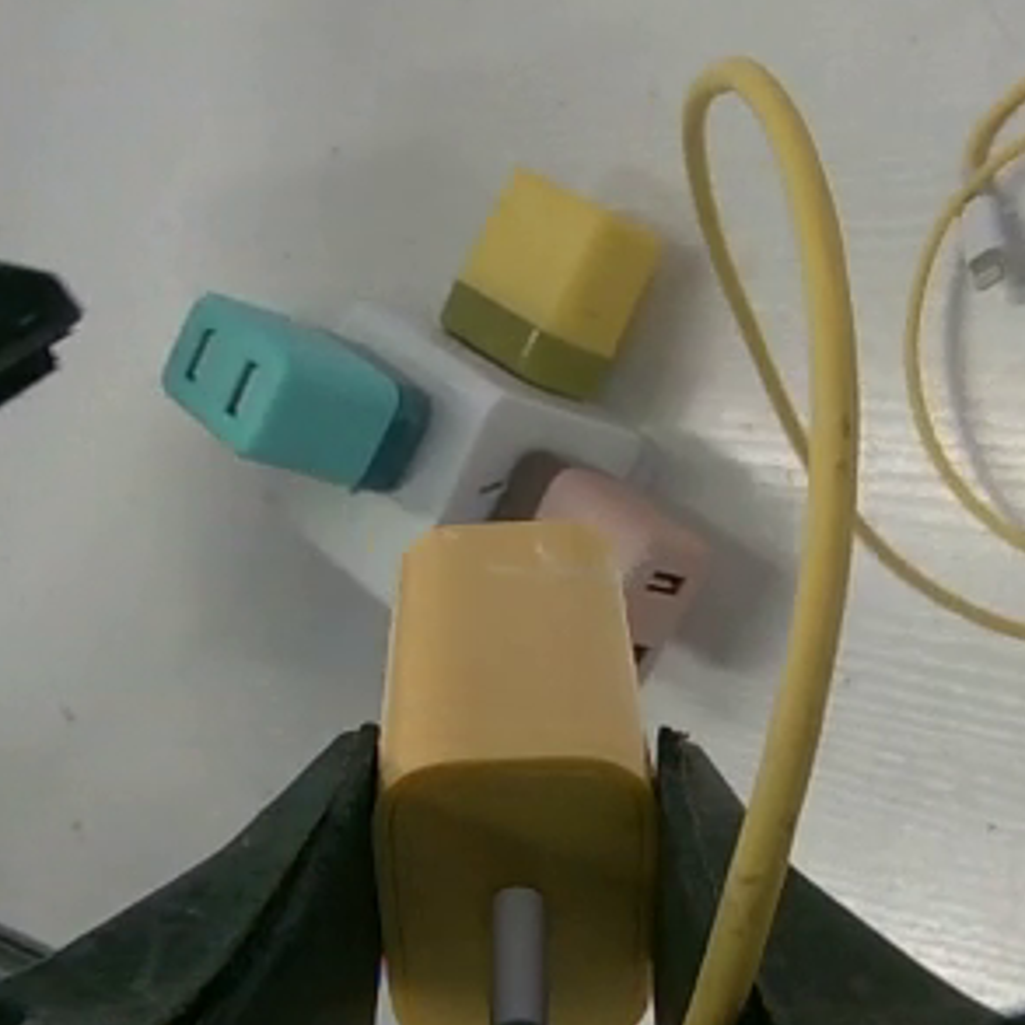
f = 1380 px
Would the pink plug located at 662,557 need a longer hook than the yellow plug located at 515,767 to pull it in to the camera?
yes
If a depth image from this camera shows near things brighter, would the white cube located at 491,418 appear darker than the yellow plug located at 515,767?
yes
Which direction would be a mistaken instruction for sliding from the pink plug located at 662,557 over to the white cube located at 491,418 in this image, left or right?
right
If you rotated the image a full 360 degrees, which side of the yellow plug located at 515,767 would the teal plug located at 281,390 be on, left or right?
left
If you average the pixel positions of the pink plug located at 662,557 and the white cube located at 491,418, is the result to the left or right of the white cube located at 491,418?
right
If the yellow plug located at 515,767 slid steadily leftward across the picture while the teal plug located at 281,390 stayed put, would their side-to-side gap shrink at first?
yes
